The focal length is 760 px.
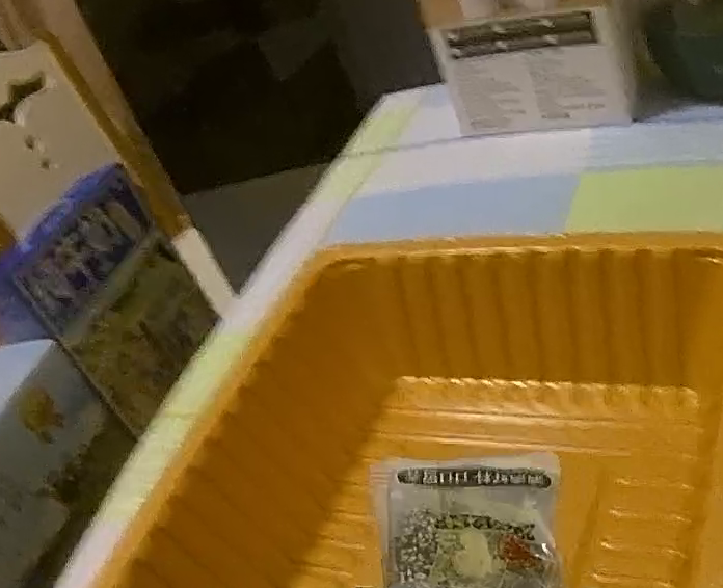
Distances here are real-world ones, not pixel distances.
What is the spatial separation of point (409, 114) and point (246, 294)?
24.4cm

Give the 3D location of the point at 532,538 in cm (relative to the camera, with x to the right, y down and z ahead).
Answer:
(3.2, 4.6, 14.0)

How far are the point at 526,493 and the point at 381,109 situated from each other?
23.75 inches

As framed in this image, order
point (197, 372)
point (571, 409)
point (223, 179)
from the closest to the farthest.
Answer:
point (571, 409), point (197, 372), point (223, 179)

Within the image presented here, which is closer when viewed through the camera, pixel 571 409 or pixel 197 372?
pixel 571 409

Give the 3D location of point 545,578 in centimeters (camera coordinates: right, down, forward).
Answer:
(3.3, 5.2, 13.3)

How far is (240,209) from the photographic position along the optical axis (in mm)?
1005

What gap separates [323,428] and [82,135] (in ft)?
4.128

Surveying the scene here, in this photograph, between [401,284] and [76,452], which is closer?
[401,284]

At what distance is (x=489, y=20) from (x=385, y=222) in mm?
162

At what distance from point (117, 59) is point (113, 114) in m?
0.651

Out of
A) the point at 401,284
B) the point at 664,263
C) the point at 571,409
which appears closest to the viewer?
the point at 664,263

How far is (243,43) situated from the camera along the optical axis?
0.842 meters

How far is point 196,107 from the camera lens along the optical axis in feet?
3.029

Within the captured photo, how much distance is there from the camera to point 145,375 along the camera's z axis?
914 mm

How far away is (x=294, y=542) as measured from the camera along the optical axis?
1.055ft

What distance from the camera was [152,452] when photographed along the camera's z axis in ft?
1.398

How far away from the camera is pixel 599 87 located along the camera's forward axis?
20.50 inches

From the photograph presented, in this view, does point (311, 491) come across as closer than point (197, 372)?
Yes

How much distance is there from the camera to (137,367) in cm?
90.5

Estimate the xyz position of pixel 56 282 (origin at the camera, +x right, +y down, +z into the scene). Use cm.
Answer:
(-33.7, -2.2, 81.5)

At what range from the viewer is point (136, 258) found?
92.6 centimetres

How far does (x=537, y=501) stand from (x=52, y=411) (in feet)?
2.414
